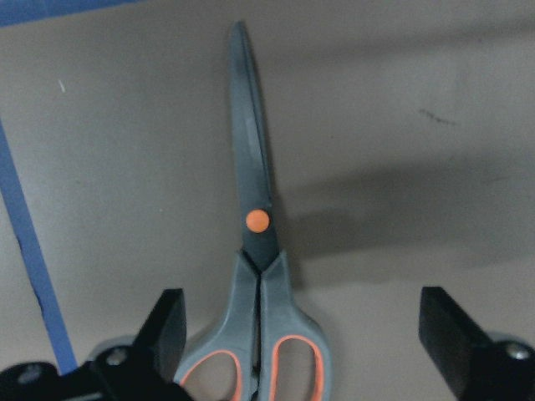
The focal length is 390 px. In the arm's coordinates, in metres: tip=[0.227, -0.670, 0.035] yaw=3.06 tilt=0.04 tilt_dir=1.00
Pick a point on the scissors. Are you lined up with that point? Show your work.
Scissors: at (258, 251)
Spot straight below the gripper: (301, 273)
Error right in the picture ≈ -0.019 m
Error up in the picture ≈ 0.012 m
Picture right, in the arm's axes = (cos(yaw), sin(yaw)) = (cos(3.06), sin(3.06)) = (-0.997, 0.082)
Picture up, in the arm's axes = (-sin(yaw), cos(yaw)) = (-0.082, -0.997)
Move = error right * picture right + error up * picture up = -0.019 * (-0.997, 0.082) + 0.012 * (-0.082, -0.997) = (0.018, -0.014) m
New position = tip + move = (0.227, -0.670) + (0.018, -0.014) = (0.245, -0.684) m
Distance to move = sqrt(0.018^2 + (-0.014)^2) = 0.023 m
Lined up (within 0.02 m)? 0.023 >= 0.02, so no
